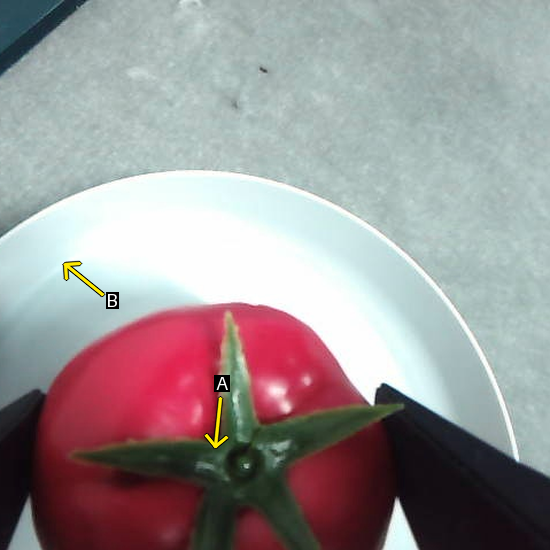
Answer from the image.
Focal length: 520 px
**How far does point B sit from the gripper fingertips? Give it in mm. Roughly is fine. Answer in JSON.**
{"value_mm": 77}

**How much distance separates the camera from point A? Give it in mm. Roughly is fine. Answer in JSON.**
{"value_mm": 99}

